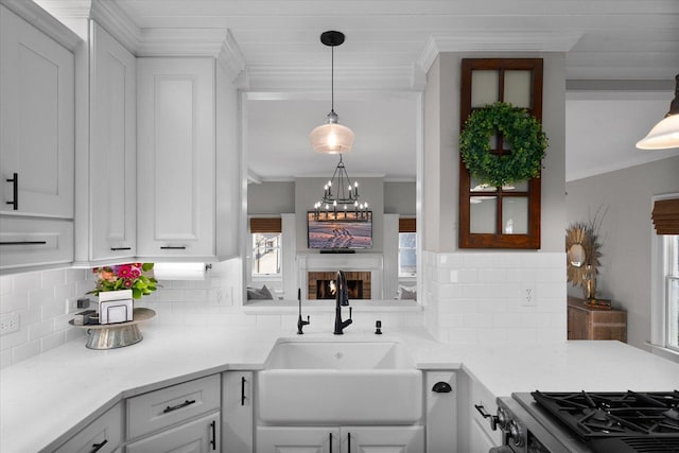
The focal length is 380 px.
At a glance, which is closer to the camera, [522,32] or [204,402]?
[204,402]

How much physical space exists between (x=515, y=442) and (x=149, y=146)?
1994 mm

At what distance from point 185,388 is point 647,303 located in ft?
18.3

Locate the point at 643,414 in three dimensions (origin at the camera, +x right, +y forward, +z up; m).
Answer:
(0.92, 1.14, -0.57)

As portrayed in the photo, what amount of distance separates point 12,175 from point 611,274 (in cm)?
667

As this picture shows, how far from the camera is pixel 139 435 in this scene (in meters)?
1.45

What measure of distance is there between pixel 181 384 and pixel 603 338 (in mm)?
5482

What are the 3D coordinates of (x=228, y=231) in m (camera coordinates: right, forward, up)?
(-0.63, 2.15, -0.03)

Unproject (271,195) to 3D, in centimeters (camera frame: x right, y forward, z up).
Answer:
(-131, 727, 59)

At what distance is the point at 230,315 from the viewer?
91.0 inches

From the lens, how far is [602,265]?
225 inches

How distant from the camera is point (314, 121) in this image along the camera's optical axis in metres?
3.69

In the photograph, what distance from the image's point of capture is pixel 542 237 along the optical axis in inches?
79.7

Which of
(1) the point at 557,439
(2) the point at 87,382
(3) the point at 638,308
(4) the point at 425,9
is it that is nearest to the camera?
(1) the point at 557,439

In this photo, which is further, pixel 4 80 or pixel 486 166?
pixel 486 166

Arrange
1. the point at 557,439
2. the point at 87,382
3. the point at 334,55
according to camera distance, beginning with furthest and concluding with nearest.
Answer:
the point at 334,55 > the point at 87,382 > the point at 557,439

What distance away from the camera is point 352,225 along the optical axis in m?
6.93

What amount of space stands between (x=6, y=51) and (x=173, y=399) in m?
1.36

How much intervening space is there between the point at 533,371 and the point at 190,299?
1879mm

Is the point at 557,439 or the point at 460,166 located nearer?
the point at 557,439

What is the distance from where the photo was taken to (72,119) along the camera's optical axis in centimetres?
154

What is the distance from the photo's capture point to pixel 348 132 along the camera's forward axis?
2.11 metres

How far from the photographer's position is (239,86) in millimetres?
2332
